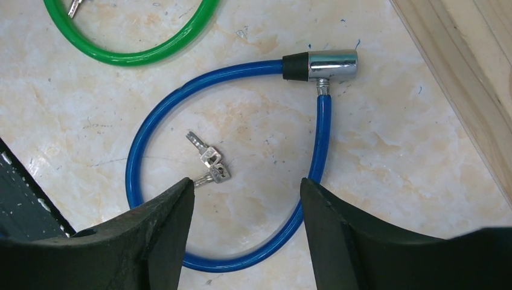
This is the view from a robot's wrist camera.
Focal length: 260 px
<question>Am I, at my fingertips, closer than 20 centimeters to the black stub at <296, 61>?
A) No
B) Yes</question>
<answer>B)</answer>
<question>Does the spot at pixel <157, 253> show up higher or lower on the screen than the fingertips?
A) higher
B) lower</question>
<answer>B)</answer>
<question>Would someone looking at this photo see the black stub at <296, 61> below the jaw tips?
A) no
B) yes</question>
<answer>A)</answer>
